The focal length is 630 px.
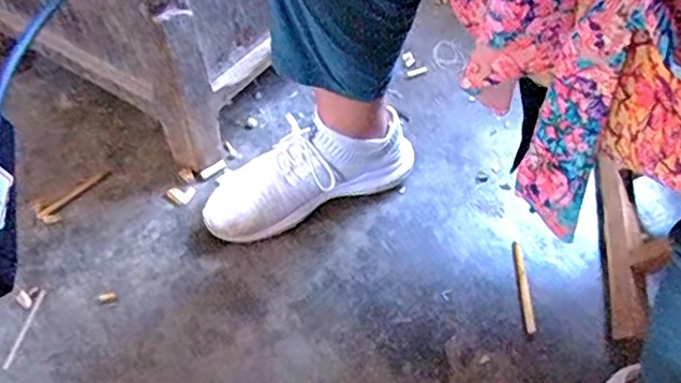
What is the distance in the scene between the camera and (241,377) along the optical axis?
652 mm

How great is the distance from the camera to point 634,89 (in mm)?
239

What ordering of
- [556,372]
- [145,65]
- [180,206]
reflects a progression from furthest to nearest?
[180,206]
[145,65]
[556,372]

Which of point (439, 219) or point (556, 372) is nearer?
point (556, 372)

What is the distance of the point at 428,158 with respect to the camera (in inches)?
32.34

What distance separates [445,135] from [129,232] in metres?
0.42

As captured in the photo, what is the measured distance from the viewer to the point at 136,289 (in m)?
0.72

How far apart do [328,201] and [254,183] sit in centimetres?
9.1

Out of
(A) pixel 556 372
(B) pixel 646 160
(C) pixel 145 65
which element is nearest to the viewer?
(B) pixel 646 160

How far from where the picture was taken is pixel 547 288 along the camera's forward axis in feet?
2.30

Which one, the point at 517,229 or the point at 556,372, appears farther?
the point at 517,229

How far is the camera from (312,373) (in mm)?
649

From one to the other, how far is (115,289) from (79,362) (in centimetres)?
8.7

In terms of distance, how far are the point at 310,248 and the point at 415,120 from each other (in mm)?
263

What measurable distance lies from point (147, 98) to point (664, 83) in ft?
2.08

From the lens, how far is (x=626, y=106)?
24.4 cm

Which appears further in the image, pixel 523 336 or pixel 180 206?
pixel 180 206

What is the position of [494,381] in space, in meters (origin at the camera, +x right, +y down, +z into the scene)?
(0.159, 0.195, 0.635)

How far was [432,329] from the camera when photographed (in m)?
0.67

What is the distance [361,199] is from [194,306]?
23.3cm

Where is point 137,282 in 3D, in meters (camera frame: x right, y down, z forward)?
(-0.226, 0.102, 0.722)

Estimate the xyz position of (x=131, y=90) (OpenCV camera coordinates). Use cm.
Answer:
(-24.5, -11.9, 76.1)

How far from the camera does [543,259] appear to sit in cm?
73.0
